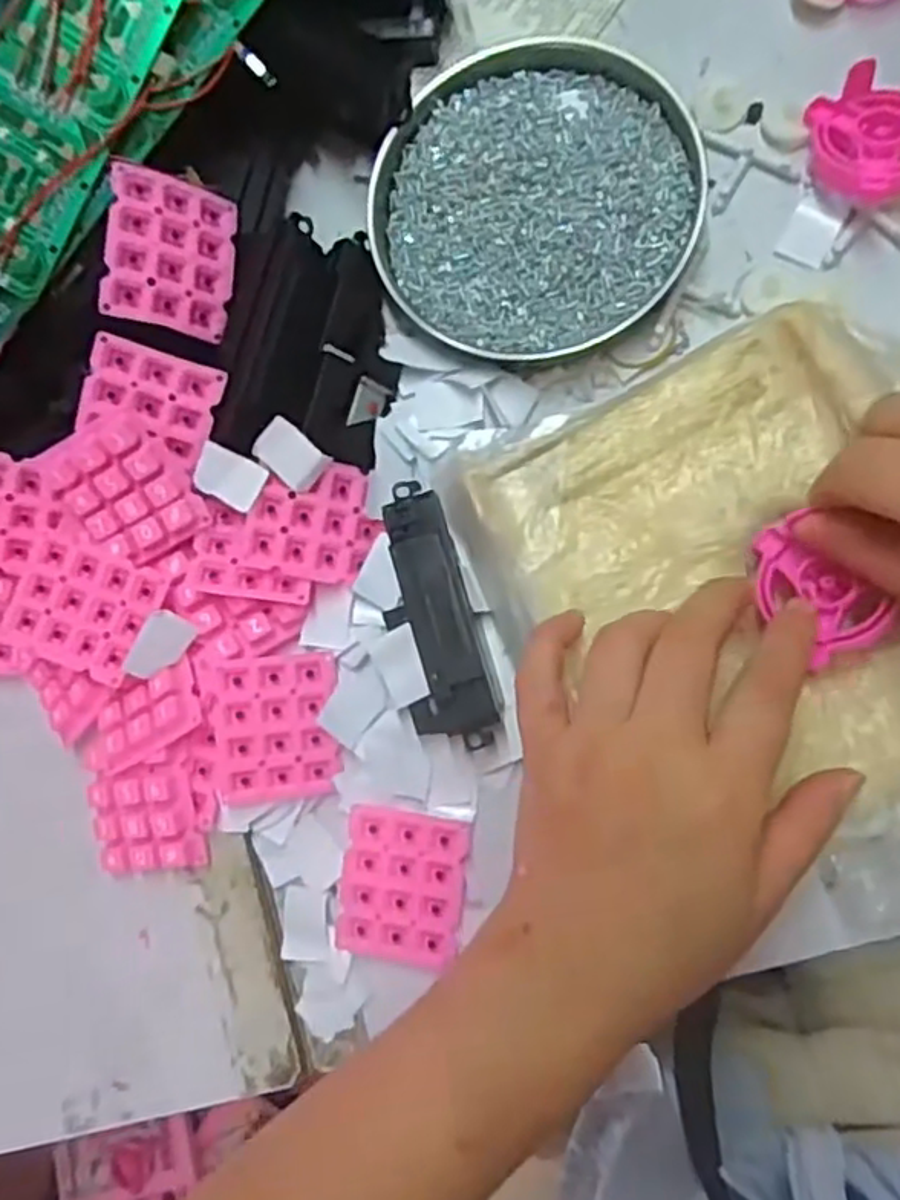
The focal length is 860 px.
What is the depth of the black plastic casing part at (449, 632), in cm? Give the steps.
Opposite edges: (400, 482), (473, 752)
Real size ≈ 11.2 cm
Size in pixels = sqrt((473 - 400)^2 + (752 - 482)^2) = 280 px
Distance from the camera = focal length * real size / size in pixels = 860 * 11.2 / 280 = 34.4 cm
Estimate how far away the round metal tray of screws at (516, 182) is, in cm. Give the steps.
Opposite edges: (367, 201), (704, 201)
Real size ≈ 14.3 cm
Size in pixels = 704 - 367 = 337 px
Distance from the camera = focal length * real size / size in pixels = 860 * 14.3 / 337 = 36.5 cm
